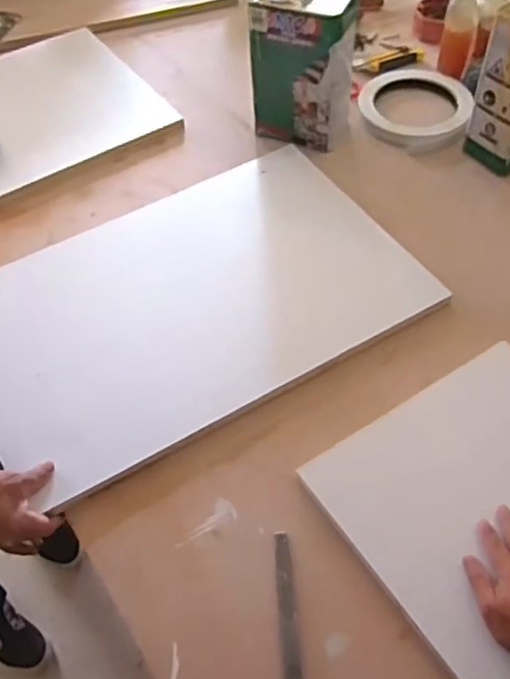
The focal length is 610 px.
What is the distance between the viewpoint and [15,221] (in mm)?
1077

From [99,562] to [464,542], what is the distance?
0.422 m

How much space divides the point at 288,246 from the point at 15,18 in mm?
911

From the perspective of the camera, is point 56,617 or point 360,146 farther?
point 56,617

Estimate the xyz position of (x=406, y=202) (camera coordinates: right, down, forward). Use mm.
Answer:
(271, -238, 1129)

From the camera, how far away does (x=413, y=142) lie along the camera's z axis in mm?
1151

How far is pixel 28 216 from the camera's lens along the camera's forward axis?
1082mm

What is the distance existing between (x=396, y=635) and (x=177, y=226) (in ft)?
2.235

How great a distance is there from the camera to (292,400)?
82.3cm

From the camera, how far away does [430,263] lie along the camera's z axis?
1105 mm

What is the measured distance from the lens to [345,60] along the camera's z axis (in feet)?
3.657

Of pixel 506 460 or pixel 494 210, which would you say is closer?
pixel 506 460

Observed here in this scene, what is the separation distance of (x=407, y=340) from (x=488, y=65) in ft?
1.537

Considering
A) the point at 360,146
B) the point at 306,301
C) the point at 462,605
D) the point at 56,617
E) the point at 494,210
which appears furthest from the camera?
the point at 56,617

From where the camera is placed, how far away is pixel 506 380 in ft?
2.588

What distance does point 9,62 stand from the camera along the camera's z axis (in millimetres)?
1339

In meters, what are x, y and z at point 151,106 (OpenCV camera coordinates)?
(-0.191, -0.425, 1.214)

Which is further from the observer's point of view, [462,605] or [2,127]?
[2,127]

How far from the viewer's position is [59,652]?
1.330 metres

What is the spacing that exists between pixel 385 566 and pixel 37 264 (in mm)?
622

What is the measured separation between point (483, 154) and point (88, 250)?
0.679 meters

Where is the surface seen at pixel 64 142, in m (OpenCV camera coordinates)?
(-0.343, -0.346, 1.170)

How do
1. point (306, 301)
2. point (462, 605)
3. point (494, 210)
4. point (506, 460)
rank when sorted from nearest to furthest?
point (462, 605) → point (506, 460) → point (306, 301) → point (494, 210)
